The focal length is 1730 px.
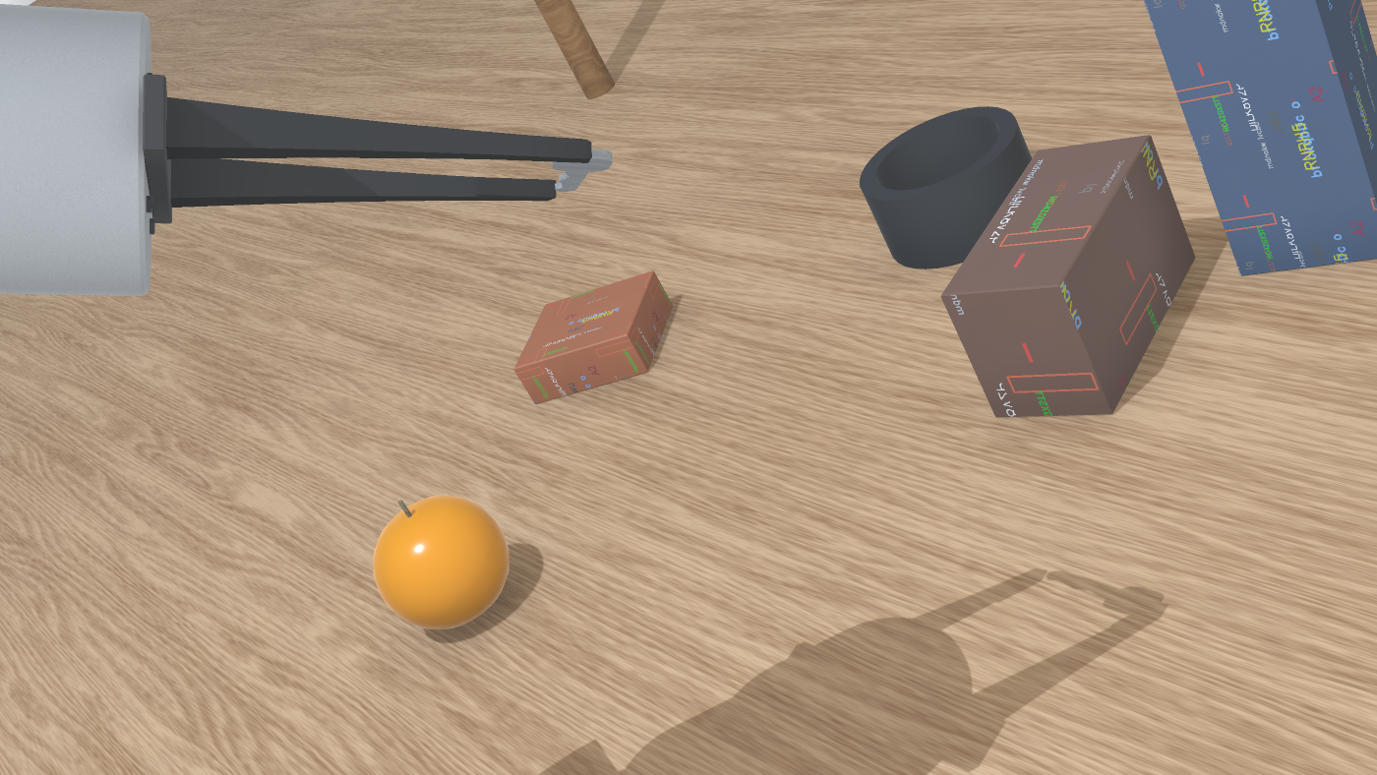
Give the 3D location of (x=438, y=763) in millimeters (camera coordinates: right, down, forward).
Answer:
(-119, 179, 825)

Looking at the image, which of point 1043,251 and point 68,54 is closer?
point 68,54

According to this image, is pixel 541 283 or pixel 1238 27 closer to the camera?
pixel 1238 27

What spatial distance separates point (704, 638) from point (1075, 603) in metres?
0.18

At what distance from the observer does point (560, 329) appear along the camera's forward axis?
1085 mm

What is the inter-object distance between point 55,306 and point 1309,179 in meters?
1.32

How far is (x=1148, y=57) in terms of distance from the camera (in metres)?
1.09

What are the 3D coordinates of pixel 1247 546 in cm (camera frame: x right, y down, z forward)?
(22.5, 6.4, 69.7)

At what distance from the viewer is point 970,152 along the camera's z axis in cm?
104.0

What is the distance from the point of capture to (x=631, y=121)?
1.42 m

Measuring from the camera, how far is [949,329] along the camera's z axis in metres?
0.93

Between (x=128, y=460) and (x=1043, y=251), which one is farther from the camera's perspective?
(x=128, y=460)

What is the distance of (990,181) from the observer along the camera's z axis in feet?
3.17

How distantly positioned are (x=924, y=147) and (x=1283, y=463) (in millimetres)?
376

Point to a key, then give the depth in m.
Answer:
(581, 169), 0.550 m

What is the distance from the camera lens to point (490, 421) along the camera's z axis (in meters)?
1.09

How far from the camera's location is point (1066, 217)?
818 mm

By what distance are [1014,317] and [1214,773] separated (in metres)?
0.25
